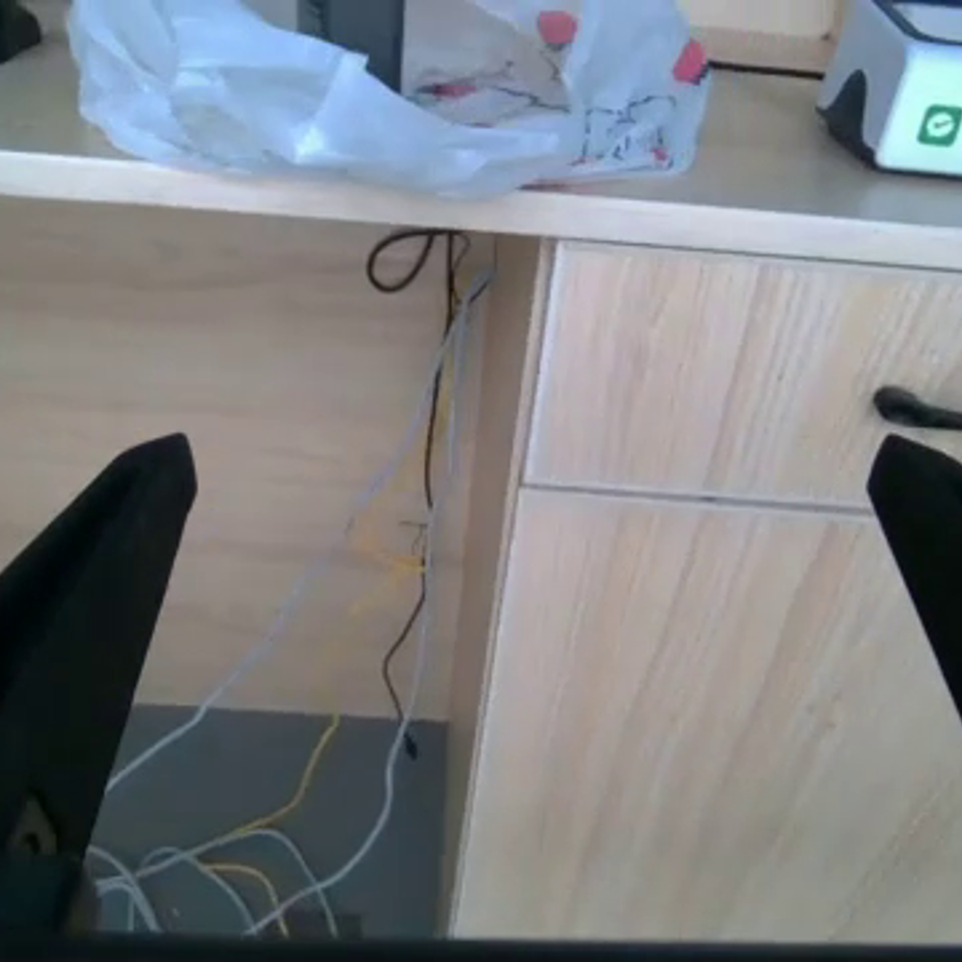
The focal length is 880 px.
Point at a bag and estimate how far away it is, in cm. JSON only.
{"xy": [610, 116], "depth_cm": 36.5}
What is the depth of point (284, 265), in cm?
86.0
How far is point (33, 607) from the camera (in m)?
0.092
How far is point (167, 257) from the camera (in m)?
0.860
